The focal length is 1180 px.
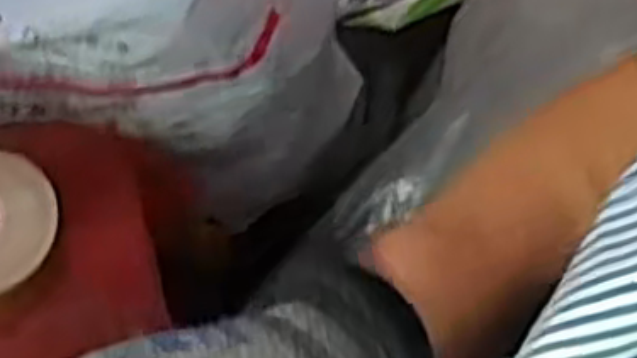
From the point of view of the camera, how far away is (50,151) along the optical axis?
68.7cm

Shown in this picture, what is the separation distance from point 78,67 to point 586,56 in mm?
420

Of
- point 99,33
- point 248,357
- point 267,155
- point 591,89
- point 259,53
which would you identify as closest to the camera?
point 248,357

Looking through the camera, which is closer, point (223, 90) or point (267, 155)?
point (223, 90)

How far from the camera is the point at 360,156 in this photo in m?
1.192

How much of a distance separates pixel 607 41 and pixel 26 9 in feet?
1.557

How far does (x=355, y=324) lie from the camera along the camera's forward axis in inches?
13.60

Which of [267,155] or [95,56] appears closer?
[95,56]

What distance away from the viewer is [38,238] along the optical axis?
634 mm

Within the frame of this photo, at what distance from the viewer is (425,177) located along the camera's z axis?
0.886m

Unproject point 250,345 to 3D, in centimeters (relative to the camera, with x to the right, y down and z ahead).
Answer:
(-1.9, 4.7, 33.0)

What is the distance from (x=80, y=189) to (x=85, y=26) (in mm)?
118

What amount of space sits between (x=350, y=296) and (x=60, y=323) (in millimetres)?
352

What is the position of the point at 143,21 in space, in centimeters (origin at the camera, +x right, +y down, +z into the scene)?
(-8.9, -8.0, 60.5)

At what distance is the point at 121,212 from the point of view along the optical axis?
70.2cm

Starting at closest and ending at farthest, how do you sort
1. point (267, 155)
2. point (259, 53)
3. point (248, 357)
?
1. point (248, 357)
2. point (259, 53)
3. point (267, 155)

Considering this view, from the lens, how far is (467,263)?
1.237 ft

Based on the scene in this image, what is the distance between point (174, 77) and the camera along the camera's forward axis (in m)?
0.662

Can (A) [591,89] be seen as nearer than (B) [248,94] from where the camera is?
Yes

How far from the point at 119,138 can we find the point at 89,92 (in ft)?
0.189

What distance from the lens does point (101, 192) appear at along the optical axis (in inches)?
27.33

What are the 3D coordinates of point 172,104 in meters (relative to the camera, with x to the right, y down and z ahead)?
(-0.085, -0.043, 0.691)

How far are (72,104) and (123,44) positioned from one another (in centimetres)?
8.6
